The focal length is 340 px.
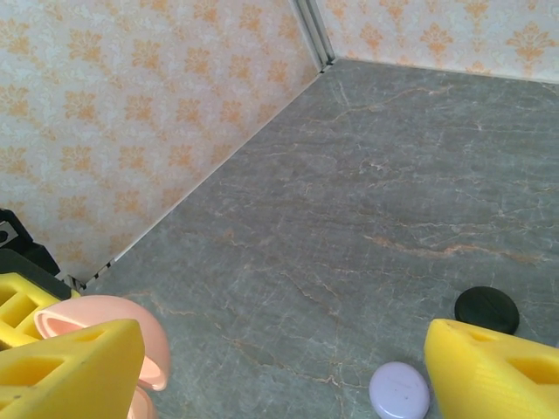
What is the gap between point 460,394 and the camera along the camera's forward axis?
0.077 metres

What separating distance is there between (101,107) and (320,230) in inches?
17.53

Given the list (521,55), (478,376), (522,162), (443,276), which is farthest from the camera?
(521,55)

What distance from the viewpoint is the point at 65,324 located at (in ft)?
0.357

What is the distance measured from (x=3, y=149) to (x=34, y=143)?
0.141ft

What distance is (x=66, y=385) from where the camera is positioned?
0.062 metres

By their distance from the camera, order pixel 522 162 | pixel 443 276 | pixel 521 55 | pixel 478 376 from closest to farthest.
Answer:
pixel 478 376 → pixel 443 276 → pixel 522 162 → pixel 521 55

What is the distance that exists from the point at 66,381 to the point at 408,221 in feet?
1.290

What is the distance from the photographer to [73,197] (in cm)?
62.9

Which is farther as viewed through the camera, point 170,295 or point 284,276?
point 170,295

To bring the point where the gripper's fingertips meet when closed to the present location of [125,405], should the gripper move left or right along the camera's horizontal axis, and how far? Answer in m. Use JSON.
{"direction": "left", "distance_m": 0.040}

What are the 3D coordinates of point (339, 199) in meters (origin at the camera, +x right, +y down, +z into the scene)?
(0.079, -0.010, 0.479)

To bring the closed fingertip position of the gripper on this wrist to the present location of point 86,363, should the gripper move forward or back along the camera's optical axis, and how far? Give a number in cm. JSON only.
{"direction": "back", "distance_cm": 2.5}

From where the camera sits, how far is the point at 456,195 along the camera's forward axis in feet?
1.311

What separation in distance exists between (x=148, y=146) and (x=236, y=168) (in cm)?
18.4

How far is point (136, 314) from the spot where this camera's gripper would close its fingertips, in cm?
5.2

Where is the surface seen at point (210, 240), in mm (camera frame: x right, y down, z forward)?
(-115, 54, 547)

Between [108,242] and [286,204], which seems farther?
[108,242]

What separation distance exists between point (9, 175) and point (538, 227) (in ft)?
2.442

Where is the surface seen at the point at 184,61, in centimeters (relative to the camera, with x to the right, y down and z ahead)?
(-18.7, -27.6, 64.5)

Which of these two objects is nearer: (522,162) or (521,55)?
(522,162)

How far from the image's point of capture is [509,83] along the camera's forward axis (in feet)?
1.556

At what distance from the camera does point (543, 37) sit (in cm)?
43.8

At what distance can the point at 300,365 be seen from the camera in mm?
355

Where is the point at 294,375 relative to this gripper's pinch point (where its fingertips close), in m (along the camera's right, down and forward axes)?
(0.012, 0.140, 0.258)

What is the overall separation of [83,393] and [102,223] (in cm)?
68.9

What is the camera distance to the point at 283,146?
2.048 feet
